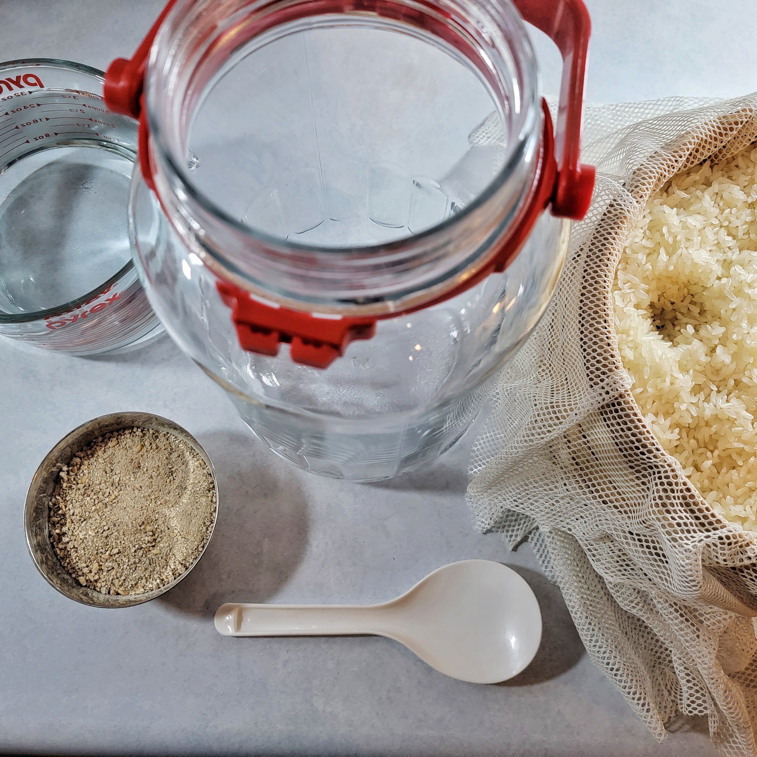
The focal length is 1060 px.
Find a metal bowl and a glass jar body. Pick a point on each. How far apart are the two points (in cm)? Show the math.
Metal bowl: at (48, 490), depth ≈ 56.8 cm
Glass jar body: at (372, 375), depth ≈ 51.6 cm
Offset across the image ≈ 18.5 cm
Depth offset = 56.8 - 51.6 = 5.2 cm
Straight-line distance = sqrt(offset across the image^2 + depth offset^2) = sqrt(18.5^2 + 5.2^2) = 19.2 cm
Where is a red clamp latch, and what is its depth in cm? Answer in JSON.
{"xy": [291, 328], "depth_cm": 40.0}
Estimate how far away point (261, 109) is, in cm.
52.7
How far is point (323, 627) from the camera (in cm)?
56.3
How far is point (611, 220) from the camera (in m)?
0.504
